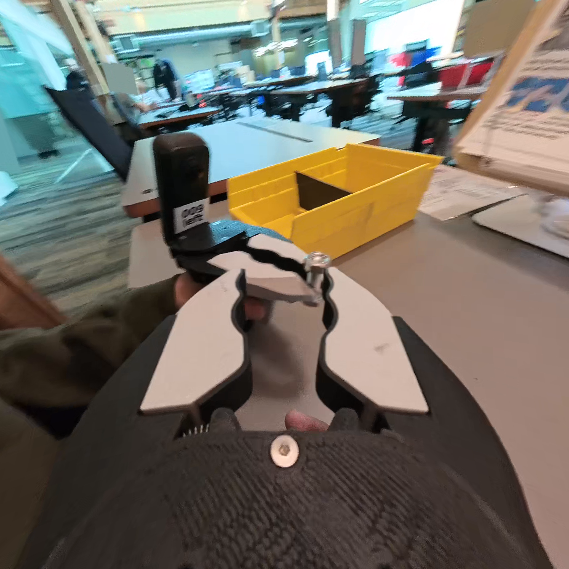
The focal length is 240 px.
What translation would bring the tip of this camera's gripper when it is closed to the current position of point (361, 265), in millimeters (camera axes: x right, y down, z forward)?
(116, -20, 215)

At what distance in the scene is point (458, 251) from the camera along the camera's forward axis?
1.172ft

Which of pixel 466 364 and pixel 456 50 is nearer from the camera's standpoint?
pixel 466 364

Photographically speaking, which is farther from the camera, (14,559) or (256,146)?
(256,146)

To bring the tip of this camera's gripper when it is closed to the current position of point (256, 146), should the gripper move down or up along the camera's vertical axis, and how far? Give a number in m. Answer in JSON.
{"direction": "up", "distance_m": 0.491}

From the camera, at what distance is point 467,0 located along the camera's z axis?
14.017 ft

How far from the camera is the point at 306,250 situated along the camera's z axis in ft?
1.068

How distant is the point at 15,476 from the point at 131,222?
273.7 centimetres

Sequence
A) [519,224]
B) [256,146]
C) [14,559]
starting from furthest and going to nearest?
[256,146] > [519,224] > [14,559]

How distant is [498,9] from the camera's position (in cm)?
119.0

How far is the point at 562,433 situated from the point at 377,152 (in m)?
0.457

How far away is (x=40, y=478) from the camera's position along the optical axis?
16.3 centimetres

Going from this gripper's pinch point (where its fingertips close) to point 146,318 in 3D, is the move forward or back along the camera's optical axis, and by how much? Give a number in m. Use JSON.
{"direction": "forward", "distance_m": 0.103}

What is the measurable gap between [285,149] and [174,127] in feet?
7.778

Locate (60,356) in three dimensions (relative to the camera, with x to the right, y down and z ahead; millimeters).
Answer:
(-208, 67, 222)

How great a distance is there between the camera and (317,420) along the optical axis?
20.5 centimetres

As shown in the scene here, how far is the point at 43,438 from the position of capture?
7.13 inches

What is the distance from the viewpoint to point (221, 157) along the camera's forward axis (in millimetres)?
811

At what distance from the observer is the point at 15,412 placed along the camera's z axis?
7.00 inches

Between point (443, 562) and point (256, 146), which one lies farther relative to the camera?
point (256, 146)

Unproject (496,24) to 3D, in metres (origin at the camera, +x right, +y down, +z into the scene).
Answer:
(1.092, -1.337, 1.227)

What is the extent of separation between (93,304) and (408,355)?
6.187 feet

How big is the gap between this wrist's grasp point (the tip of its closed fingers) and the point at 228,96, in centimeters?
597.0

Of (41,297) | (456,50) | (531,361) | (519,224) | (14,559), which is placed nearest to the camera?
(14,559)

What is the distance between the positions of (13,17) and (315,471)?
757.0cm

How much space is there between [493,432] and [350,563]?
0.045m

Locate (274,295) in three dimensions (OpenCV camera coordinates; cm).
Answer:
(-0.8, 0.8, 17.6)
